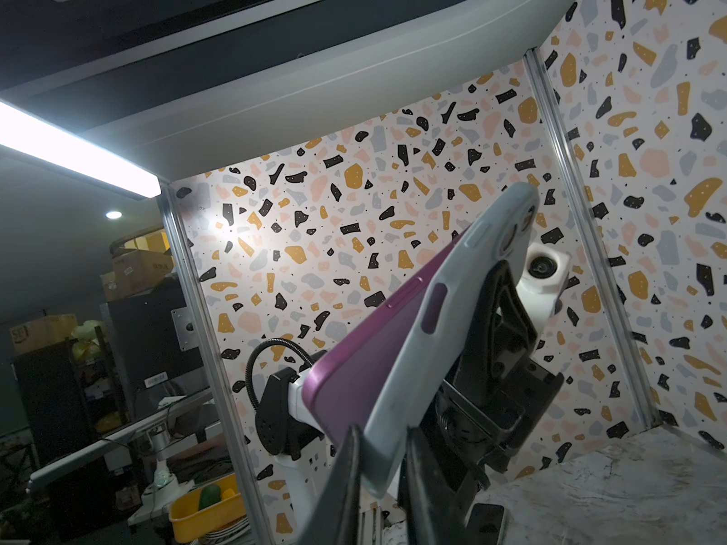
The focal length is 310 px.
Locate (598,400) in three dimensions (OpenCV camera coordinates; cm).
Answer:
(61.9, 31.5, 76.0)

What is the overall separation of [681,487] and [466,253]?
787 millimetres

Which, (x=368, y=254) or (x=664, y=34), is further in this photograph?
(x=368, y=254)

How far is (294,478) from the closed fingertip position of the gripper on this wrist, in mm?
428

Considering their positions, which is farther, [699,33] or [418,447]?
[699,33]

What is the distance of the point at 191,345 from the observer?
93.0 centimetres

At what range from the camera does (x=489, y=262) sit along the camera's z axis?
14.5cm

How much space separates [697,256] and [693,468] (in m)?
0.392

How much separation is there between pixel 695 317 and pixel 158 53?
247.9 centimetres

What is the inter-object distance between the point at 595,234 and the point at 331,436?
905 mm

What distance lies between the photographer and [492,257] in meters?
0.146

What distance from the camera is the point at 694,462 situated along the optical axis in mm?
570

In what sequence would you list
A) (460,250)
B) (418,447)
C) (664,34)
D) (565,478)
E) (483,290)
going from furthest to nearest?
(565,478) → (664,34) → (483,290) → (460,250) → (418,447)

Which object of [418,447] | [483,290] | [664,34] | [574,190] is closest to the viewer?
[418,447]

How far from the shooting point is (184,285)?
2.717 ft

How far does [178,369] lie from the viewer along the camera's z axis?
2.934 feet

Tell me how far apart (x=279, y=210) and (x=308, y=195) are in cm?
8.8

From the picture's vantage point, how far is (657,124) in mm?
538

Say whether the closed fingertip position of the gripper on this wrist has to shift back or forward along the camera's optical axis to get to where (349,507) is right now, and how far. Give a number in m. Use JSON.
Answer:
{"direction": "back", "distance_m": 0.027}

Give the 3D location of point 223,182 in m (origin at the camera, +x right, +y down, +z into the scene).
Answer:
(-0.376, -0.230, 0.865)

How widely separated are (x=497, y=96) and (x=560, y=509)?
929 millimetres

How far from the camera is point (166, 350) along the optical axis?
88.2 cm

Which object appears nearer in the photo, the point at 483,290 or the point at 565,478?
the point at 483,290

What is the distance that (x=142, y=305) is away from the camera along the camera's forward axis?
0.864m

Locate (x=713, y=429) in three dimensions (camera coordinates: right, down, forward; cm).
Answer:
(73.6, 30.8, 58.9)

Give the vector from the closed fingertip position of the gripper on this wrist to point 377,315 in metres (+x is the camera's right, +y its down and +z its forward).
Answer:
(-0.001, -0.034, 0.019)

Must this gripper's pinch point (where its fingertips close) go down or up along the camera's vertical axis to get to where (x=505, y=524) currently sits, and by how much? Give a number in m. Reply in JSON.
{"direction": "down", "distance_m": 0.428}
